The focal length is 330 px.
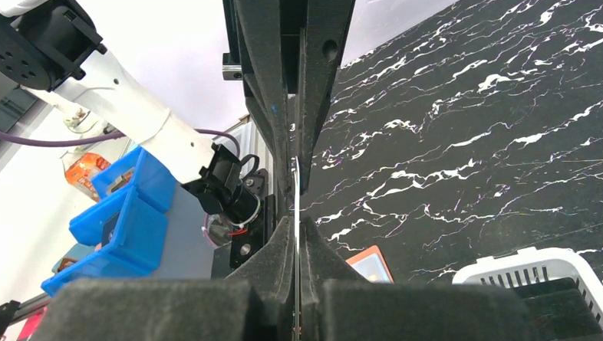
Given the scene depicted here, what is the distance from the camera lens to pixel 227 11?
181 millimetres

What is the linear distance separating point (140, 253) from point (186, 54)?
415 millimetres

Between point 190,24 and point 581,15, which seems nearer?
point 581,15

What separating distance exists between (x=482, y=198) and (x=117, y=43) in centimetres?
71.8

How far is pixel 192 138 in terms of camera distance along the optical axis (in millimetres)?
472

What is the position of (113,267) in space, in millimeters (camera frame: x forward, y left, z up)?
(620, 356, -184)

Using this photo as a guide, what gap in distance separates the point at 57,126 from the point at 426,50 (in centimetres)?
255.8

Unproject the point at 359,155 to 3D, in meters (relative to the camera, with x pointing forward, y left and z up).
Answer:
(0.542, -0.094, 0.025)

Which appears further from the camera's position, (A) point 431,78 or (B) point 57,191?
(B) point 57,191

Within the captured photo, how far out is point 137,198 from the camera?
67.7 centimetres

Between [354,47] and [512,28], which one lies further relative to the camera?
[354,47]

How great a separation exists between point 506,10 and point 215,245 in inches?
25.44

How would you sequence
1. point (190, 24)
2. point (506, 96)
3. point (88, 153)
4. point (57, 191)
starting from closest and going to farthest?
point (506, 96), point (190, 24), point (88, 153), point (57, 191)

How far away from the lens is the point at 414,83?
573mm

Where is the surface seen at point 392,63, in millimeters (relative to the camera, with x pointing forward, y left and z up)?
(643, -175, 205)

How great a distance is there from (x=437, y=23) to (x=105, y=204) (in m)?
0.77

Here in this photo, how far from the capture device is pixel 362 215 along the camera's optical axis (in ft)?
1.52

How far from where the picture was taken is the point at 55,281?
0.62m

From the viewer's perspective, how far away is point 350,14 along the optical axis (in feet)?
0.54

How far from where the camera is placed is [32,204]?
6.768 feet

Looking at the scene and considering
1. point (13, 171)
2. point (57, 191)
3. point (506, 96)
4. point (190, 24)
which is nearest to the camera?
point (506, 96)

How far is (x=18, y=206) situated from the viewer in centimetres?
200.7

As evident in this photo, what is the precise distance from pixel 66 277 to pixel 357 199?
1.846ft
